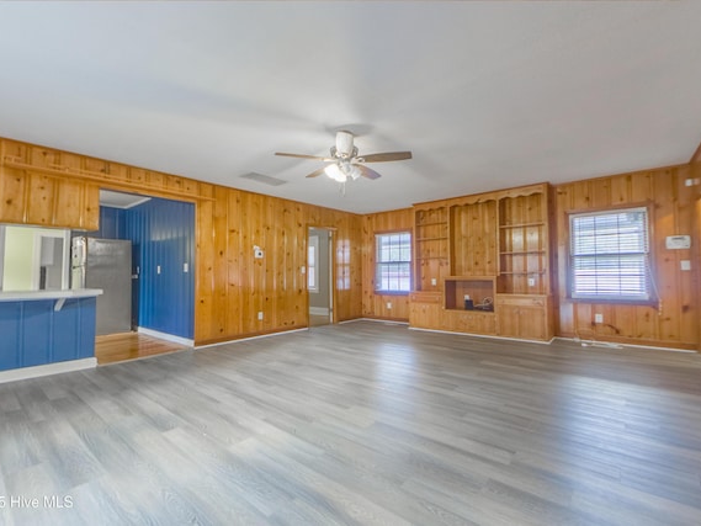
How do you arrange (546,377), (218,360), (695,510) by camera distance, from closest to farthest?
(695,510), (546,377), (218,360)

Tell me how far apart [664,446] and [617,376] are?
1642 millimetres

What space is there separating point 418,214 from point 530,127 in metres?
3.82

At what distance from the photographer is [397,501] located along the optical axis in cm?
164

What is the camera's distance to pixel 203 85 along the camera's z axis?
257 cm

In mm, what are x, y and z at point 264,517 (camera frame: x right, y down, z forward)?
(-404, 1196, 1548)

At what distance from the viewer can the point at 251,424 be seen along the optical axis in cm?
249

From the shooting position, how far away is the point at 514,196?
5.73 m

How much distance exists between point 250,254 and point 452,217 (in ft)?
13.1

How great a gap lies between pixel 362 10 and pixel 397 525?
2631mm

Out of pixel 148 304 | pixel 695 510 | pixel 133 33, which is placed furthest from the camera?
pixel 148 304

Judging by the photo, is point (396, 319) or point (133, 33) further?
point (396, 319)

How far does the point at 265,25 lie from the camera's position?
1951 mm

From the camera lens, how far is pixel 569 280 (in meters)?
5.42

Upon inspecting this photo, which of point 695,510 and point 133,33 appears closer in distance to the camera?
point 695,510

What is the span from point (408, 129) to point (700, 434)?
3329mm

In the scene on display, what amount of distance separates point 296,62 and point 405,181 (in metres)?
3.24

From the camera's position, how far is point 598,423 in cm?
244

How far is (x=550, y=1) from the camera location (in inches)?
70.2

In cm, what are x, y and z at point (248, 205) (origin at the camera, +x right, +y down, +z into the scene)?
(-180, -102, 580)

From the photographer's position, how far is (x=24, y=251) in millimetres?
3985

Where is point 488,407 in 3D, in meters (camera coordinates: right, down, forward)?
(1.16, 1.21, 2.74)

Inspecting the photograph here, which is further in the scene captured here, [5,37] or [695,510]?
[5,37]
